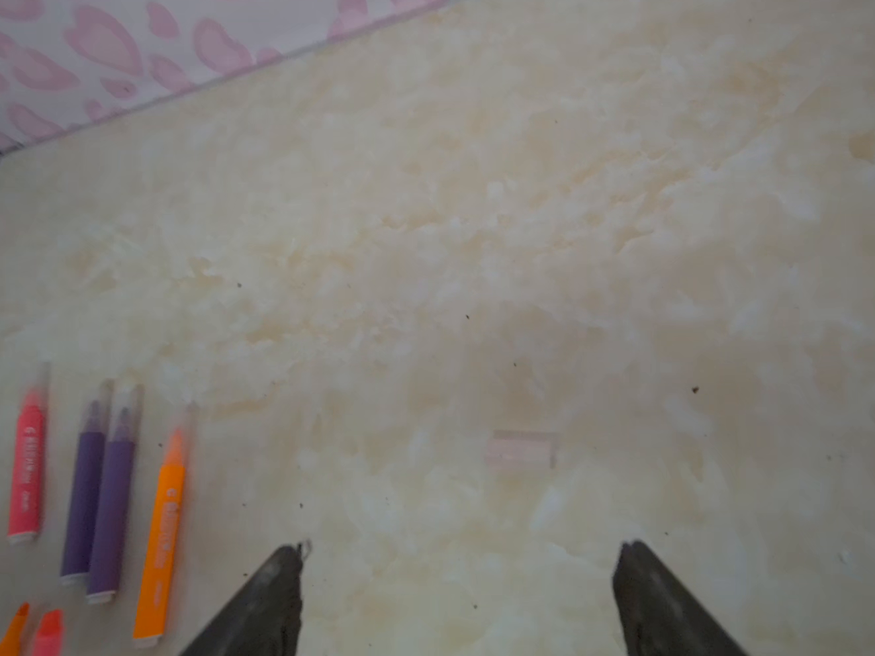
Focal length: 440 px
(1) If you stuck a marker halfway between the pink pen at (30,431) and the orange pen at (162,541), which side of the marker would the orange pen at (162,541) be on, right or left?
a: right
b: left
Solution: a
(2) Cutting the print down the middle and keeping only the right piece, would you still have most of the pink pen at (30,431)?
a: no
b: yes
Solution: a
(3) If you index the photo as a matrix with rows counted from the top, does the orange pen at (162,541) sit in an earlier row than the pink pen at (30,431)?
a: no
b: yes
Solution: a
